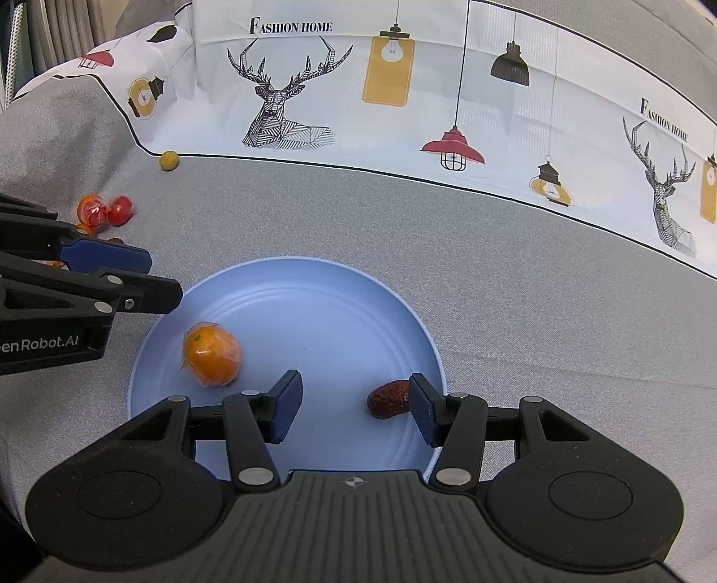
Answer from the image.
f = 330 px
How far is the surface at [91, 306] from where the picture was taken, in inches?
About 3.2 inches.
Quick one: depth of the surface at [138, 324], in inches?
Close to 8.9 inches.
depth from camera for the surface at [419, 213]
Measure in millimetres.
It's 319 millimetres away.
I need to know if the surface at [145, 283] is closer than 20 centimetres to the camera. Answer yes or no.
yes
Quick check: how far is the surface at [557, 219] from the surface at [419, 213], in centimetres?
Straight line: 17.4 centimetres.
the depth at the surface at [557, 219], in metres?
Estimated at 0.332 metres.
